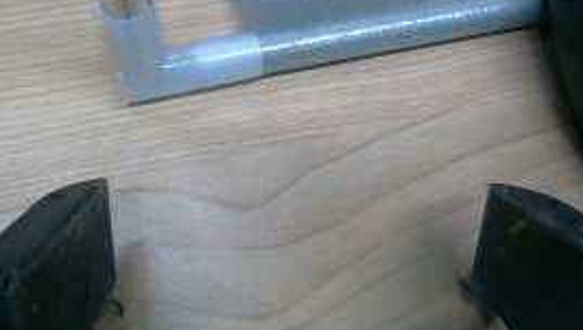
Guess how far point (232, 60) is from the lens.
In camera coordinates, point (232, 60) has a depth of 4.7 inches.

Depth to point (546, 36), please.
Point (546, 36) appears at a camera distance of 5.6 inches.

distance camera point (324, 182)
The image puts point (324, 182) at a depth of 4.4 inches.

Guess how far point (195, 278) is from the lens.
In this image, the depth of point (195, 278) is roughly 3.9 inches.

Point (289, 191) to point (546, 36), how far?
The real-world distance between point (289, 191) and point (546, 36) is approximately 3.5 inches.

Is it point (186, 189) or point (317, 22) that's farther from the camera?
Comparing how far point (186, 189) and point (317, 22) are from the camera, the farther is point (317, 22).

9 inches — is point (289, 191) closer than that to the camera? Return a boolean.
true

